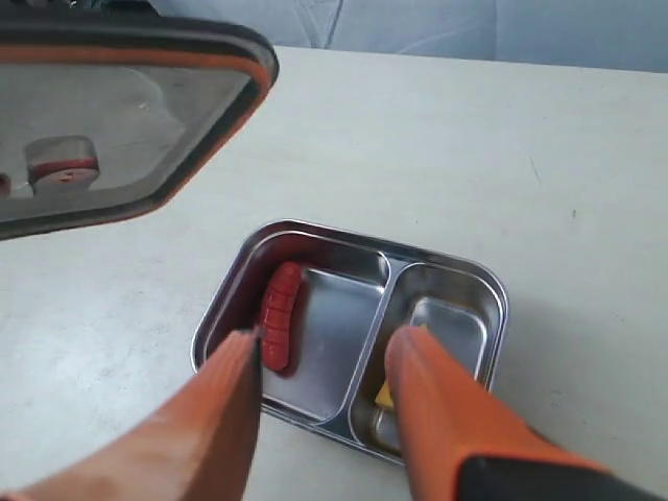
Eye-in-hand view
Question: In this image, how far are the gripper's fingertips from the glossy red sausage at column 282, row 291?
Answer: Around 0.326 m.

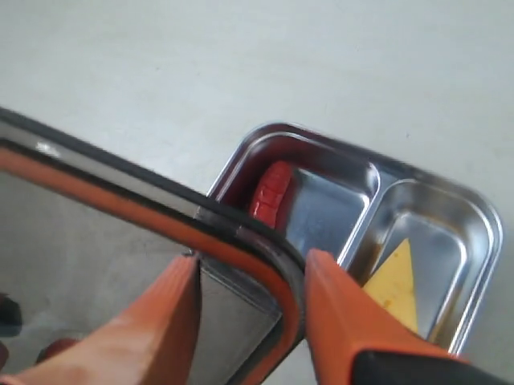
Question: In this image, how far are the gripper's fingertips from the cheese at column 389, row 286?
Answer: Around 0.214 m.

